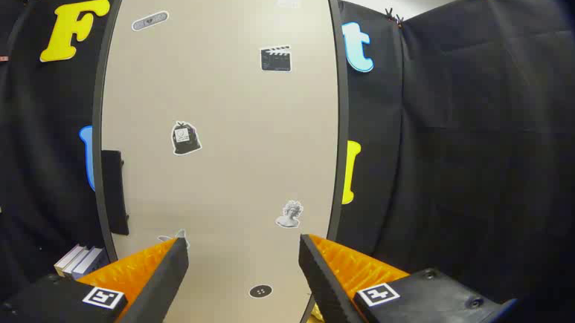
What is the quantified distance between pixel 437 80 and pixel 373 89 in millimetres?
304

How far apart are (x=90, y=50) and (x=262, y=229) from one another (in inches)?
32.81

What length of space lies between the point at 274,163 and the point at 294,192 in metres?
0.057

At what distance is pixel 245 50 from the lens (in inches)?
11.38

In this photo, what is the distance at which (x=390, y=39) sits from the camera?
937 mm

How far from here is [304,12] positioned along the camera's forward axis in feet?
0.992

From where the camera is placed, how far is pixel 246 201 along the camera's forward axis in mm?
323

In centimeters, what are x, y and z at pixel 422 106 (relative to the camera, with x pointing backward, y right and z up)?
(-91.0, 59.2, 24.5)

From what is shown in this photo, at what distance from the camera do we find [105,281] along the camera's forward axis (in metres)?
0.080

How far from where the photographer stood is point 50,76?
1.580ft

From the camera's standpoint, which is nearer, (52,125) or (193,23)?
(193,23)

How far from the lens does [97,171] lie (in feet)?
0.851

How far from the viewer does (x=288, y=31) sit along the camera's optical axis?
30.1cm

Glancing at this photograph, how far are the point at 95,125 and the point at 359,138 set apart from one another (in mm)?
949

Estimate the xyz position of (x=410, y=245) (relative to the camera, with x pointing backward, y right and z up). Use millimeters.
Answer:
(-953, 576, -445)

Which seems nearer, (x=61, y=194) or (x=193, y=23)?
(x=193, y=23)

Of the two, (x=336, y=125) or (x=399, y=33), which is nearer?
(x=336, y=125)
